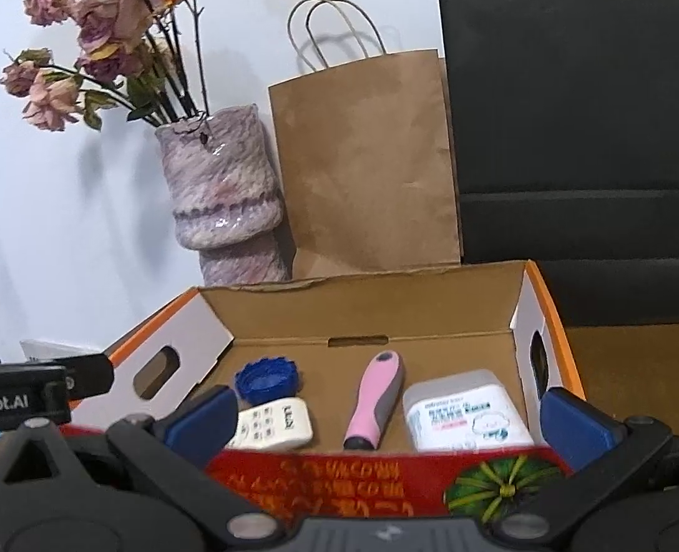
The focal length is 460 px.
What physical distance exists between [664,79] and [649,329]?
22.7 cm

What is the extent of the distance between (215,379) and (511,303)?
0.931 feet

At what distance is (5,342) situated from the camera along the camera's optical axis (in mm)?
1158

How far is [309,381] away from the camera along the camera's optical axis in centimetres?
40.0

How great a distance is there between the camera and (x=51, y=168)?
77.5 centimetres

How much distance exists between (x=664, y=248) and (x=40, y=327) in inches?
49.71

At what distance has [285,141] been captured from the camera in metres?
0.528

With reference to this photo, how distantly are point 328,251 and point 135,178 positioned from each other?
15.14 inches

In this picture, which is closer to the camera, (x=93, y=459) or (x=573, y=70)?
(x=93, y=459)

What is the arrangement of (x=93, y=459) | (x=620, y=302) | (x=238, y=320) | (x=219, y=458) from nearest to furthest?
1. (x=93, y=459)
2. (x=219, y=458)
3. (x=620, y=302)
4. (x=238, y=320)

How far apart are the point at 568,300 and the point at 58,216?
90.3 cm

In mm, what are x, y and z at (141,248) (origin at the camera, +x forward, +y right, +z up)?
(746, -341, 47)

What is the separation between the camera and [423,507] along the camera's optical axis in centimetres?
21.2

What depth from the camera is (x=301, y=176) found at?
1.721 ft

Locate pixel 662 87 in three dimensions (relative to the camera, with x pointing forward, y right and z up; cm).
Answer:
(29.5, 26.4, 16.1)

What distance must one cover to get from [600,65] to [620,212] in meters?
0.130

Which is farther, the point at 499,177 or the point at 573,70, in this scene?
the point at 499,177

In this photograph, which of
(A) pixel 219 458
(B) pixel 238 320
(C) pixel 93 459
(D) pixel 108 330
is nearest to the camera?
(C) pixel 93 459

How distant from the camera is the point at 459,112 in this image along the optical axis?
37.8 centimetres

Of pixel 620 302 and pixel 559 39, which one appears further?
pixel 620 302

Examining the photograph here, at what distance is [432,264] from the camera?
1.530 feet

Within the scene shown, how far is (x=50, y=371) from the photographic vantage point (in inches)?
6.09

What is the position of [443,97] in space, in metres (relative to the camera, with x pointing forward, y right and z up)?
(0.442, 0.103, 0.183)
